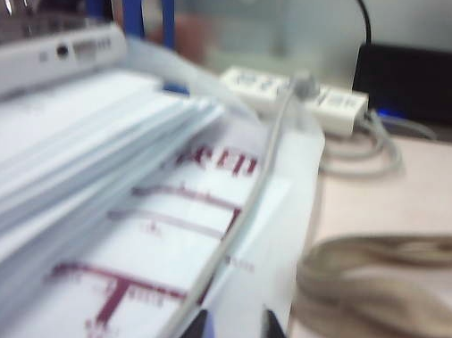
How far off are the gripper fingertips from the white power strip at 339,111 (meters)? Digits only.
Answer: 0.395
